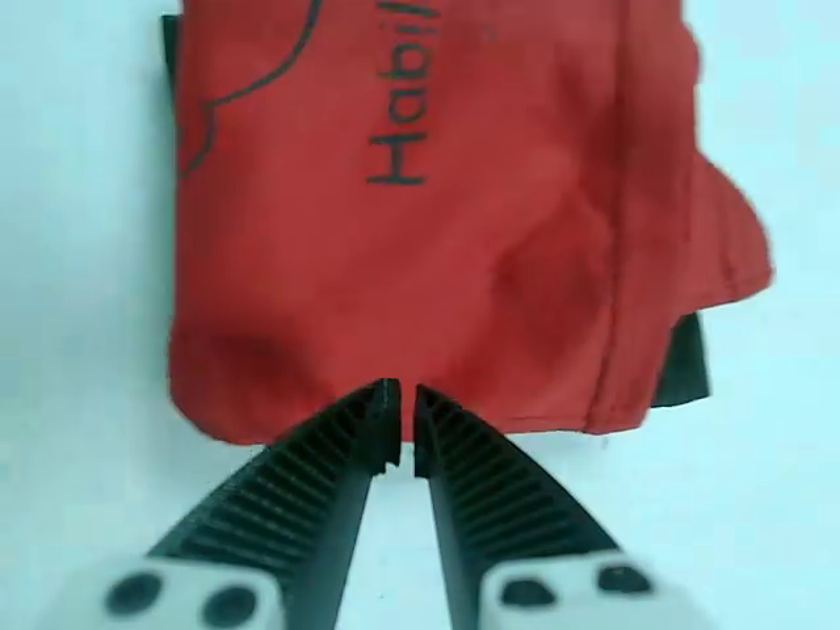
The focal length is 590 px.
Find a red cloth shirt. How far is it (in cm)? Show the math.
Position in the image: (462, 197)
Endpoints: (177, 221), (757, 221)
Size in the image = 757 − 177 = 580 px
True size ≈ 17.1 cm
Depth = focal length × true size ÷ size in the image = 590 × 17.1 ÷ 580 = 17.4 cm
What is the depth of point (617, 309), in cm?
16.8
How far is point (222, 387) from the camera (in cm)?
17.2
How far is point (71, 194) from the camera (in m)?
0.220
